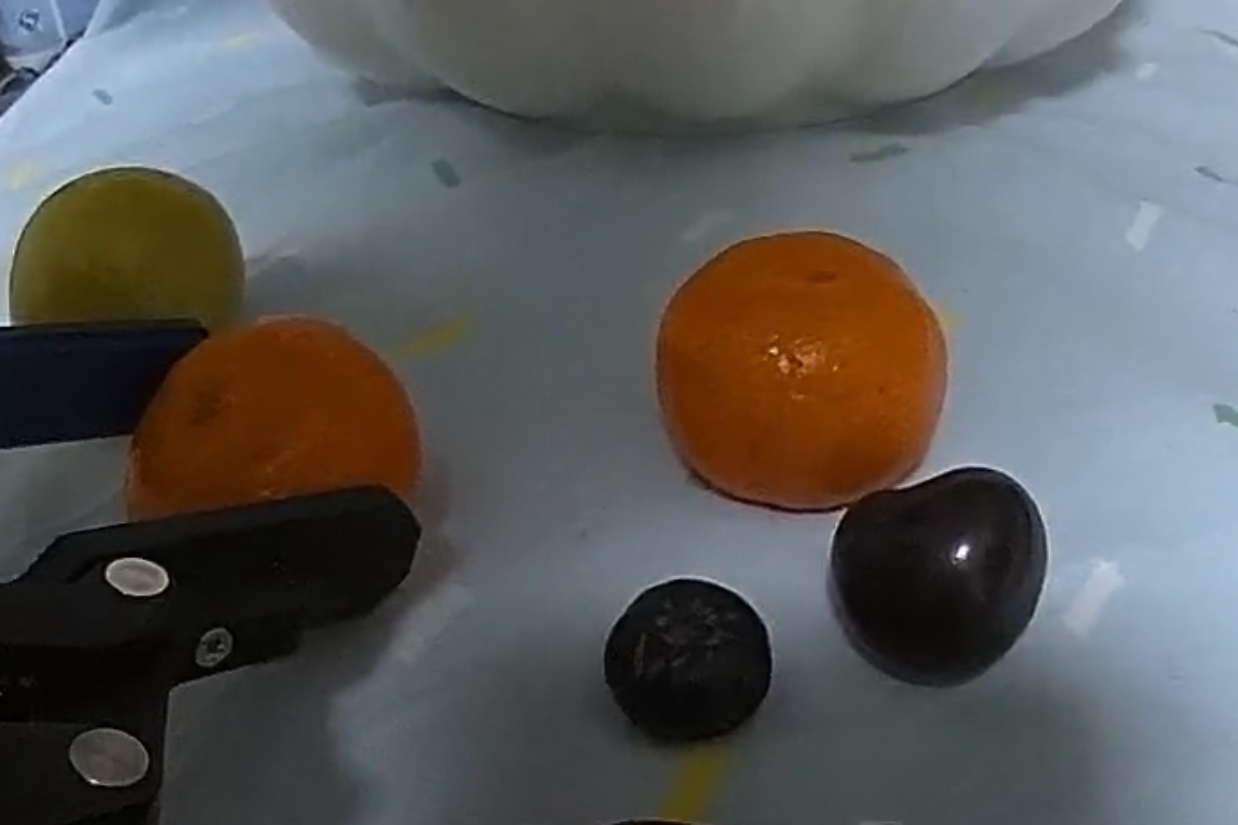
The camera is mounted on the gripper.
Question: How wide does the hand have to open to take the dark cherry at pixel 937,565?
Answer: 1.1 in or so.

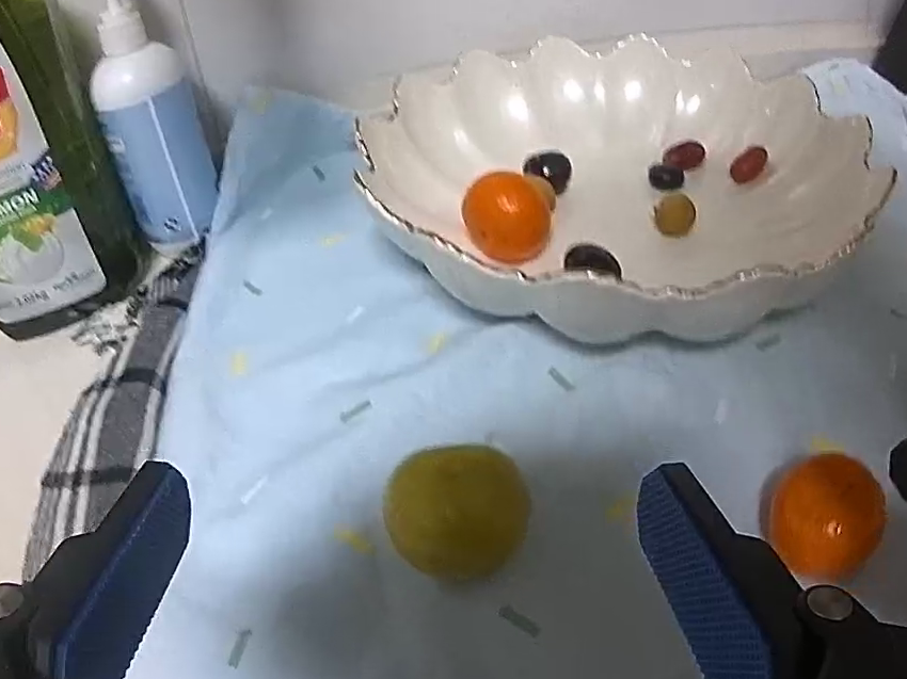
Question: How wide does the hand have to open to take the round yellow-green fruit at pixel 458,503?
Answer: 1.8 in or so.

